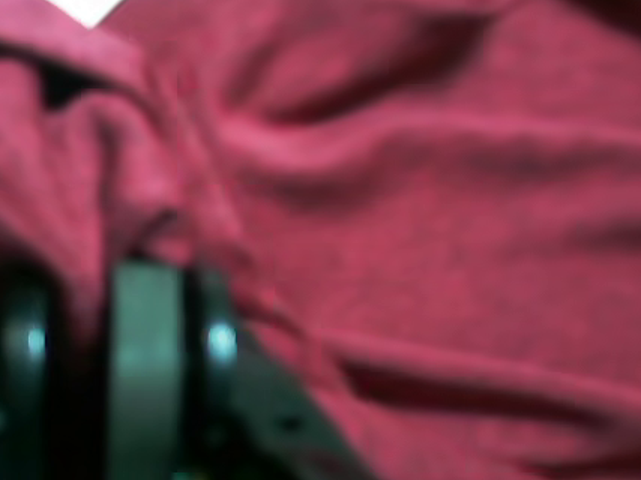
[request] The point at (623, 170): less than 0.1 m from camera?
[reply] no
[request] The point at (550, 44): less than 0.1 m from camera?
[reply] no
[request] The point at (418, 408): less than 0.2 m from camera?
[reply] yes
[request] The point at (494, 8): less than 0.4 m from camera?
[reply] yes
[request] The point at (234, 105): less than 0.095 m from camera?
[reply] no
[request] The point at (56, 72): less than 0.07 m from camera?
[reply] no
